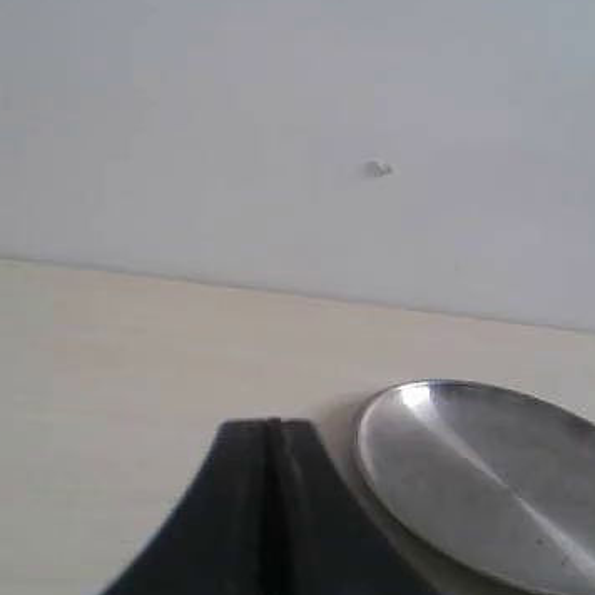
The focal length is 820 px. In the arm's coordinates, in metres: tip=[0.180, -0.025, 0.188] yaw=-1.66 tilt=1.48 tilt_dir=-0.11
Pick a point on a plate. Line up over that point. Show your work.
Plate: at (520, 490)
Spot straight below the gripper: below the picture
Offset right in the picture ≈ 0.193 m
Offset up in the picture ≈ 0.296 m
Picture right, in the arm's axes = (cos(yaw), sin(yaw)) = (cos(-1.66), sin(-1.66)) = (-0.089, -0.996)
Picture up, in the arm's axes = (-sin(yaw), cos(yaw)) = (0.996, -0.089)
Move = offset right × picture right + offset up × picture up = 0.193 × (-0.089, -0.996) + 0.296 × (0.996, -0.089) = (0.278, -0.219) m
Goal = tip + move = (0.180, -0.025) + (0.278, -0.219) = (0.458, -0.244) m
Distance to move = √(0.278² + (-0.219)²) = 0.354 m
Lined up before the move (within 0.02 m)? 0.354 ≥ 0.02, so no
